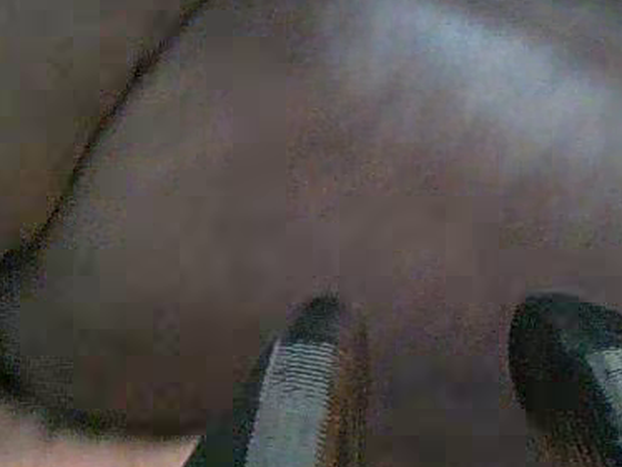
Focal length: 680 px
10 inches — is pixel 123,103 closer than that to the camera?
Nope
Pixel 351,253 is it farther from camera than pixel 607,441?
Yep
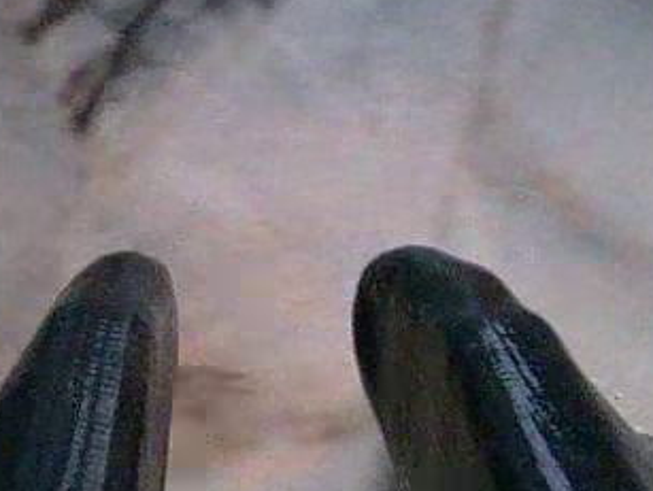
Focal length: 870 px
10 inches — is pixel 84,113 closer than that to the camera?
Nope
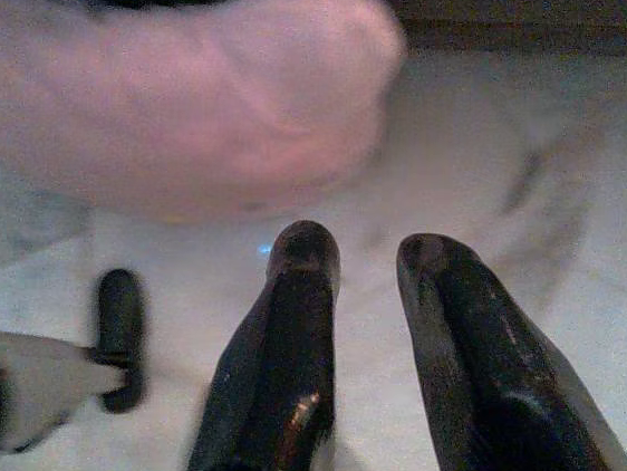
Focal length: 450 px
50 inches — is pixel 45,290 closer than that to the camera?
Yep
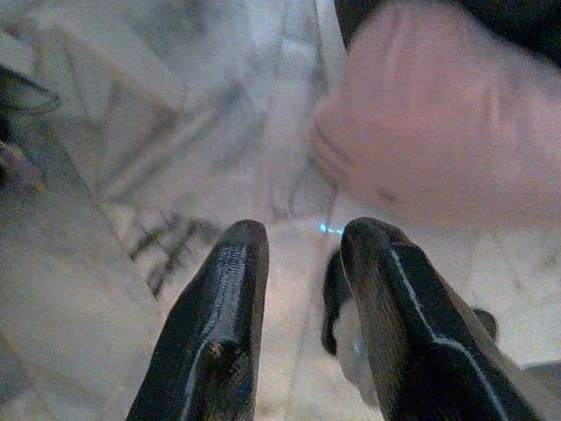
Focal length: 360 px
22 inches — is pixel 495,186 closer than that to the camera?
Yep
